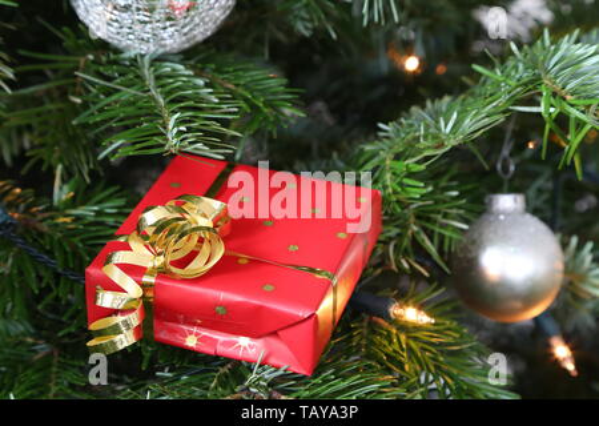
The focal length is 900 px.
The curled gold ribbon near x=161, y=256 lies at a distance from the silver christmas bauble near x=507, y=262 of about 0.179 m.
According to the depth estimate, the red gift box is 0.384 m from the camera.
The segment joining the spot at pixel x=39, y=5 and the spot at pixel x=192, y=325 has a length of 0.185 m.
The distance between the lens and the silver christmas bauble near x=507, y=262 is 0.455 m.
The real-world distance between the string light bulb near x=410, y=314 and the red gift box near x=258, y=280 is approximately 0.080 m.
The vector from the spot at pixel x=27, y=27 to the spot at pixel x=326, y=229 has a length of 0.184 m.
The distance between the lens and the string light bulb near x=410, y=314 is 0.420 m.
